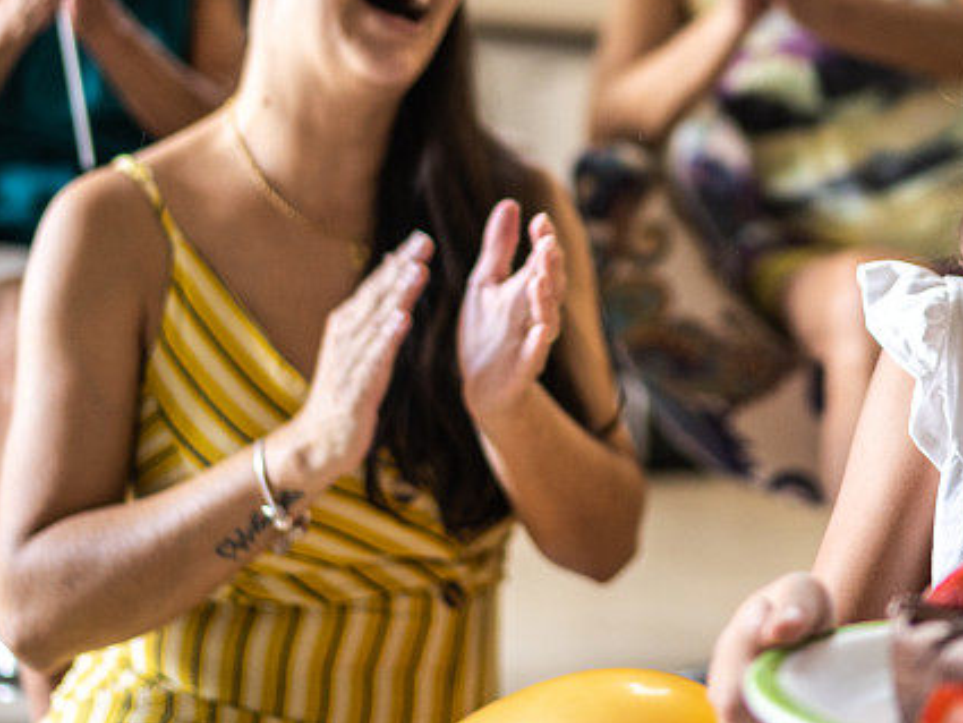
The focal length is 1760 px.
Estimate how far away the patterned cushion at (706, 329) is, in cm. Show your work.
Opposite edges: (582, 152), (819, 503)
Real size ≈ 43.3 cm
Size in the image = √((819 − 582)² + (503 − 152)²) = 424 px
Distance = focal length × real size ÷ size in the image = 1760 × 43.3 ÷ 424 = 179.7 cm
